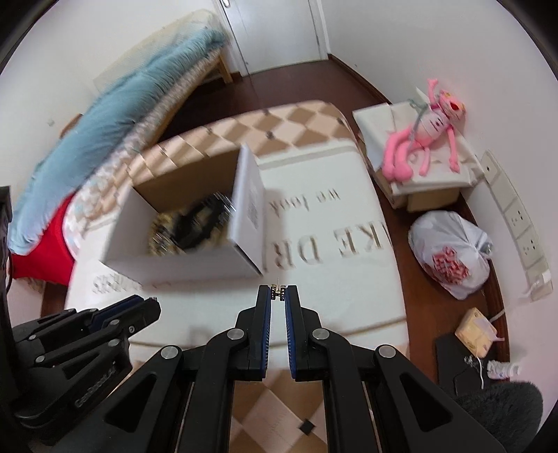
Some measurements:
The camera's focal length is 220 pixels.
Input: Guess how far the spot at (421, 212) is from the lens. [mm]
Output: ~654 millimetres
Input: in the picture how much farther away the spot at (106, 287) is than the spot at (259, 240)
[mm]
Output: ~46 millimetres
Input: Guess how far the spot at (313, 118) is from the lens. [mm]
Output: ~330 millimetres
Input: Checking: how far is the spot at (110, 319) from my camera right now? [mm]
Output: ~101 millimetres
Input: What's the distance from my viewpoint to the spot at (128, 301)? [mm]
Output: ~137 millimetres
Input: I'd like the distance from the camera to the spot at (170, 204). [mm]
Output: ~285 millimetres
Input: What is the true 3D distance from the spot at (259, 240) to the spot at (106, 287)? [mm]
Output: ~275 millimetres
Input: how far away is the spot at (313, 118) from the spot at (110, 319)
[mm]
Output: ~386 millimetres
